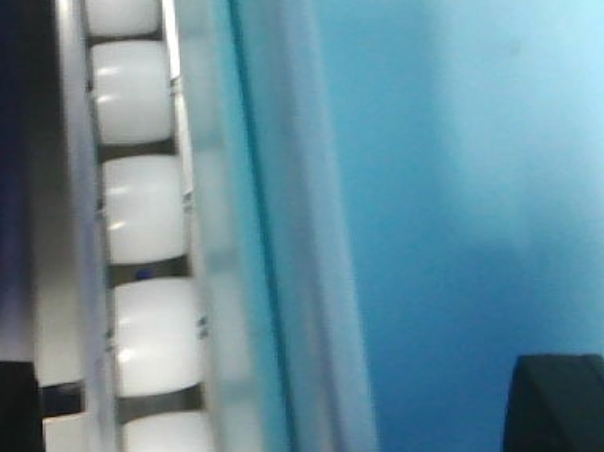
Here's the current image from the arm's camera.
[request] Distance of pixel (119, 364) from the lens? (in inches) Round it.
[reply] 8 inches
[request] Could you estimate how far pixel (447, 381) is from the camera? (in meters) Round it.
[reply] 0.20 meters
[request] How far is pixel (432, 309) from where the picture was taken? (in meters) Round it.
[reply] 0.20 meters
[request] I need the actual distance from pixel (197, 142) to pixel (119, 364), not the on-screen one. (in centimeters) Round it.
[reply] 6 centimeters
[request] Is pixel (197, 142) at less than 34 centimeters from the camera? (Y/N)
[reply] Y
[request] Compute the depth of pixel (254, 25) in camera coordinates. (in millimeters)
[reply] 122 millimeters
